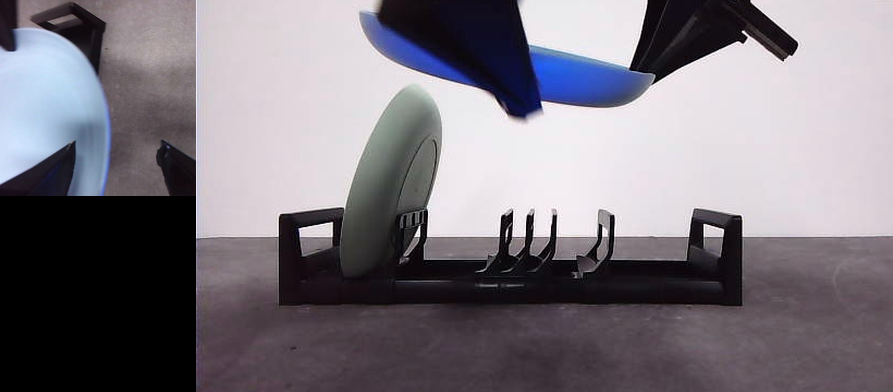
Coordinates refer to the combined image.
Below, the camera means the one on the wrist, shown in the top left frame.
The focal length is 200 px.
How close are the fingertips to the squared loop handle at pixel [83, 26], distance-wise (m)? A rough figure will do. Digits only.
0.29
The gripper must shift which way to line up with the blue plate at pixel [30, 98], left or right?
left
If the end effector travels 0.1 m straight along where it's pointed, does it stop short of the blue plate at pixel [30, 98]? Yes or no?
No
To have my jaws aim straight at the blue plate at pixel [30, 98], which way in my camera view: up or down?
up
